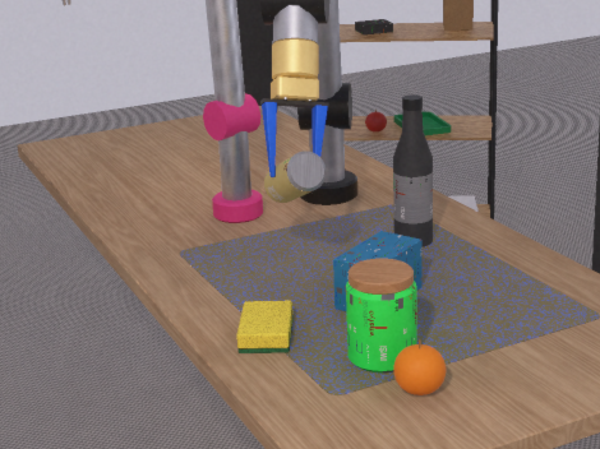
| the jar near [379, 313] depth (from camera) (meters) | 1.25 |
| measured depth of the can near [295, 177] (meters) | 1.37 |
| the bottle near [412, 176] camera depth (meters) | 1.61 |
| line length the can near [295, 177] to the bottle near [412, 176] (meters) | 0.29 |
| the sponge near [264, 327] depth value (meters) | 1.35 |
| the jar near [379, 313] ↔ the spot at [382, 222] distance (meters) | 0.52 |
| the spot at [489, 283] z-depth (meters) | 1.51 |
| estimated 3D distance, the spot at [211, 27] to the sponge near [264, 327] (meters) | 0.57 |
